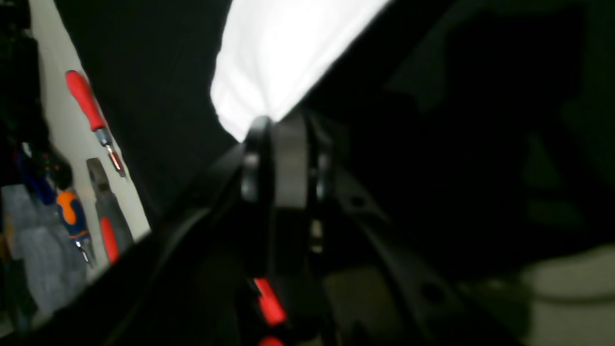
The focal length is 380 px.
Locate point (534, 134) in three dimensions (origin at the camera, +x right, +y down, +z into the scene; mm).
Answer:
(90, -15, 154)

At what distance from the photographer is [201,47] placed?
0.874 feet

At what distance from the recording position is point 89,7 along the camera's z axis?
0.382m

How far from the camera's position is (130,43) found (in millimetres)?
340

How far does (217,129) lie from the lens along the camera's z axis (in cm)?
27.6

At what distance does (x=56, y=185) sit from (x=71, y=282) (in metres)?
0.163

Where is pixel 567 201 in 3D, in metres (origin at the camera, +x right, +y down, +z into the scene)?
(0.101, 0.011, 0.152)

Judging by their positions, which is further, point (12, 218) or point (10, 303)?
point (10, 303)

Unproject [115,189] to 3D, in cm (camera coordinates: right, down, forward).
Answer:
(-23.4, 2.0, 44.1)

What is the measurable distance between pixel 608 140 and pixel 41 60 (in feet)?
2.104

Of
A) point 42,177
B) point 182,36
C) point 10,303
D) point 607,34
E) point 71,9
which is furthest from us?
point 10,303

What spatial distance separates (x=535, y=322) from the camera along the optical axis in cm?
16.8

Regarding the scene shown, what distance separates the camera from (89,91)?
1.384 feet

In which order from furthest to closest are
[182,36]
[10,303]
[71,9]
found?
[10,303], [71,9], [182,36]

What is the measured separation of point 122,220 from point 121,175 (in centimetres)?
6.1

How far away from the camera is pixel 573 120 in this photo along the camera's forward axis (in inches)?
5.71

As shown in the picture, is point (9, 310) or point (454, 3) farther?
point (9, 310)

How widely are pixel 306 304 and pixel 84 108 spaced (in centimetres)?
34.8

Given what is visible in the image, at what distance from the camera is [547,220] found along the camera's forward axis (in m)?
0.157

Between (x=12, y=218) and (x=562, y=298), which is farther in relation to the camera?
(x=12, y=218)

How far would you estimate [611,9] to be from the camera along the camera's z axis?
0.131m

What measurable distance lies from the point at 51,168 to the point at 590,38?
62.5cm

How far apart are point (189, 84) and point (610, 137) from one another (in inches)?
10.04
